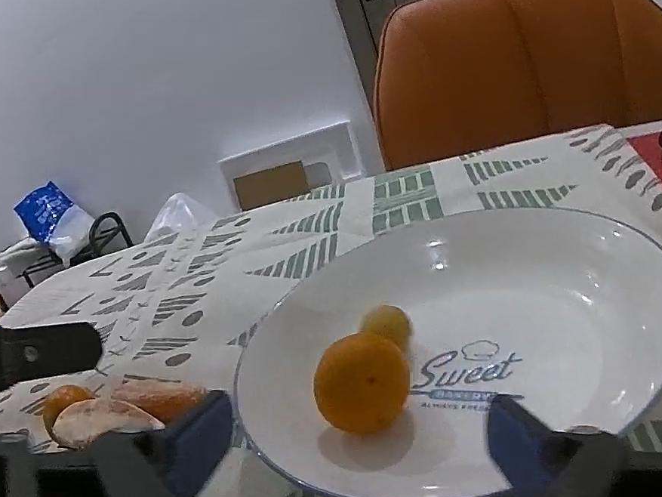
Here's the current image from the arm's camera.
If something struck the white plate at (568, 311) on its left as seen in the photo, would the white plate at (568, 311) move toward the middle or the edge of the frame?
The edge
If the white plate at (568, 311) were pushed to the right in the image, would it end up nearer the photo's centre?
No
